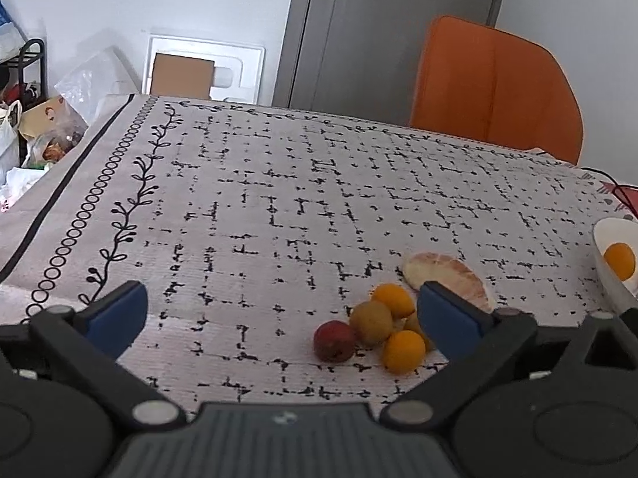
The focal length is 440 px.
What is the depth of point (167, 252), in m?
0.280
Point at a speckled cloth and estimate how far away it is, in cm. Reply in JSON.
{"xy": [257, 223], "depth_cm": 32.9}
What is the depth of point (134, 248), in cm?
27.6
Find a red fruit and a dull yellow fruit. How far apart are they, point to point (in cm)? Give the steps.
Red fruit: at (335, 342), depth ≈ 22.2 cm
Dull yellow fruit: at (371, 318), depth ≈ 24.0 cm
Gap in the image plane ≈ 2.4 cm
Depth gap = 24.0 - 22.2 = 1.8 cm
Total distance = √(gap in the image plane² + depth gap²) = √(2.4² + 1.8²) = 3.0 cm
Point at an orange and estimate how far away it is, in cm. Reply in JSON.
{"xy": [621, 257], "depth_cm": 31.9}
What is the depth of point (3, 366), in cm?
6.2
